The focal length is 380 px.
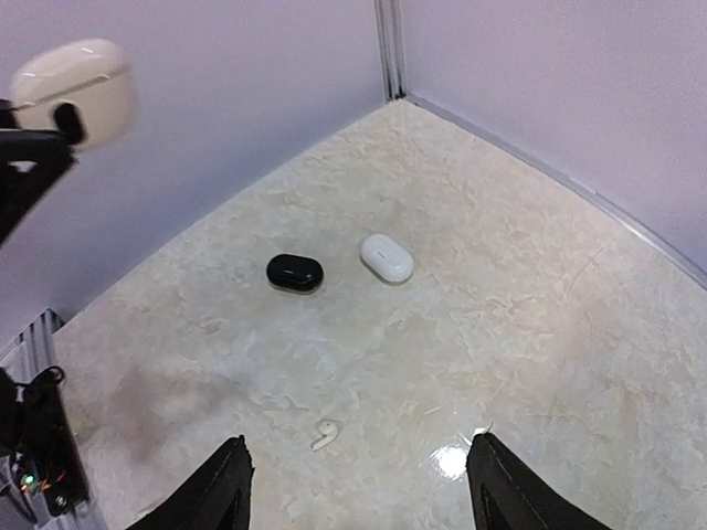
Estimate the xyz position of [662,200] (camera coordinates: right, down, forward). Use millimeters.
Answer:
(397, -81, 370)

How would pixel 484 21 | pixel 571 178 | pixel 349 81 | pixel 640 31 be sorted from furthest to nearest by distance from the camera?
pixel 349 81, pixel 571 178, pixel 484 21, pixel 640 31

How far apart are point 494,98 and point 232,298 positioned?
47.1cm

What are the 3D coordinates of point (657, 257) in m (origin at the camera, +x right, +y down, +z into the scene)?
(0.384, -0.007, 0.370)

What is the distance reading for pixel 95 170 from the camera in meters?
0.41

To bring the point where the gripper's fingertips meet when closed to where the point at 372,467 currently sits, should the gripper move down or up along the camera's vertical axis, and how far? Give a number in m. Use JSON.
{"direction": "down", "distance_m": 0.128}

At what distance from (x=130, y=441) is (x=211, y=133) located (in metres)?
0.42

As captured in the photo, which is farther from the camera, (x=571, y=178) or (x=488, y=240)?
(x=571, y=178)

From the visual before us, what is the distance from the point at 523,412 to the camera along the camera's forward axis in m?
0.31

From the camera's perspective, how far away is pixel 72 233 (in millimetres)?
436

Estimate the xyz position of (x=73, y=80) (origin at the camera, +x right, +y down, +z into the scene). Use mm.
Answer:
(-104, -68, 101)

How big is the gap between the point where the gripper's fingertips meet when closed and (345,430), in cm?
25.1

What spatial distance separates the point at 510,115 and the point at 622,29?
233mm

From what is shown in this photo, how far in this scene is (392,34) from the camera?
1.876 feet

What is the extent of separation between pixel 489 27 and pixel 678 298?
433 mm

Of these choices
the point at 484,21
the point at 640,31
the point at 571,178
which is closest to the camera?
the point at 640,31

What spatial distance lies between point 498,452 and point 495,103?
559 millimetres

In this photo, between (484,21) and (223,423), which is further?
(484,21)

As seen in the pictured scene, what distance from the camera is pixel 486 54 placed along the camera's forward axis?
468 mm

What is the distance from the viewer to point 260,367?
37.2 cm

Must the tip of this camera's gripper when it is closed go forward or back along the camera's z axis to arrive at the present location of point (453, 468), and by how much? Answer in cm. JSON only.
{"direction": "forward", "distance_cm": 19.4}

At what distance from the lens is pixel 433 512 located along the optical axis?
0.877 ft

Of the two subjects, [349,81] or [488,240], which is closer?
[488,240]

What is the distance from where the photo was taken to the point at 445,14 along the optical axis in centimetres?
47.2

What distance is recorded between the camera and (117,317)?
1.427 feet

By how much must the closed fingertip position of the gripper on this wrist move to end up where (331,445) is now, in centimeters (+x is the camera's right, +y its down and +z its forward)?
(-2.2, 11.3, 22.3)

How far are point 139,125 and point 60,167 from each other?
380 mm
